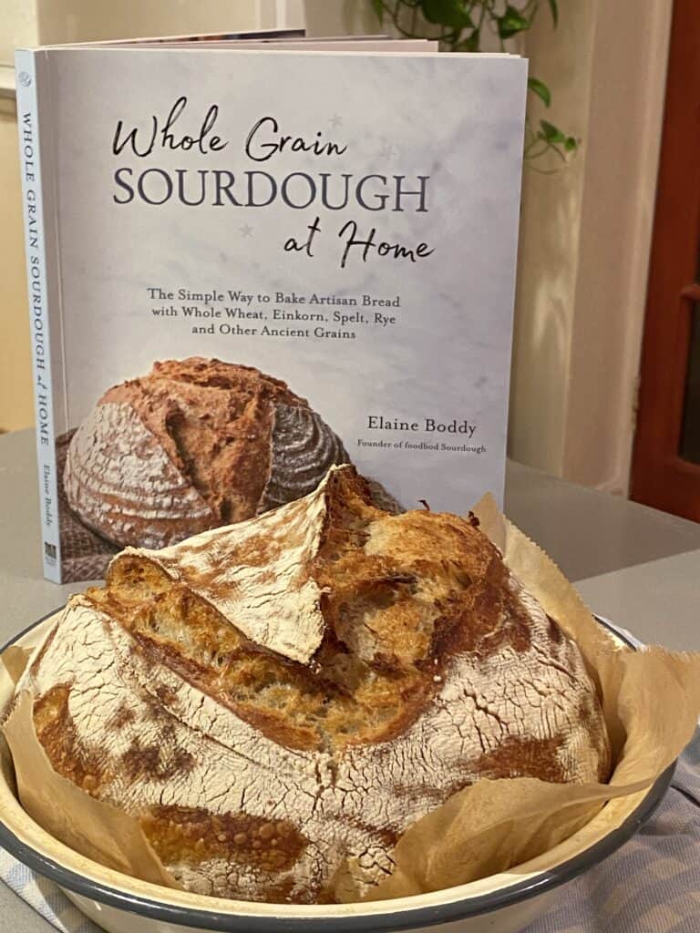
The object referred to as the book spine is roughly 0.226 meters long.
Measured in 3D, the distance from the book spine located at (37, 300) to the cookbook located at (262, 279) is 0.097 meters.
